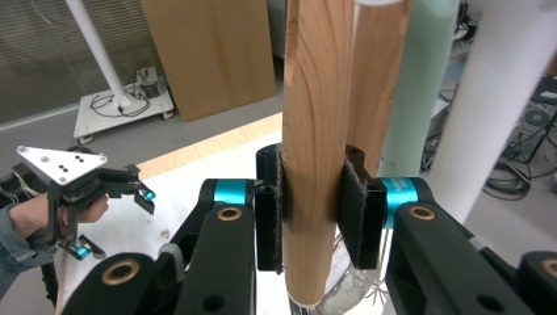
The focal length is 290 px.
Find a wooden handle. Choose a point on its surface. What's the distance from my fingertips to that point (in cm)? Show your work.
Where the fingertips would meet: at (301, 173), depth ≈ 11.2 cm
Wooden handle: at (319, 22), depth ≈ 7.2 cm
Forward = object depth - fingertip depth = 7.2 - 11.2 = -4.0 cm
Right of the fingertips ≈ 0.1 cm
Down from the fingertips ≈ -4.0 cm
Total distance = sqrt(forward^2 + right^2 + down^2) = sqrt((-4.0)^2 + 0.1^2 + (-4.0)^2) = 5.7 cm
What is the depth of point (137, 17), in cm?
216.7
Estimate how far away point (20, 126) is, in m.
2.246
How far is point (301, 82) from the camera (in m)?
0.078
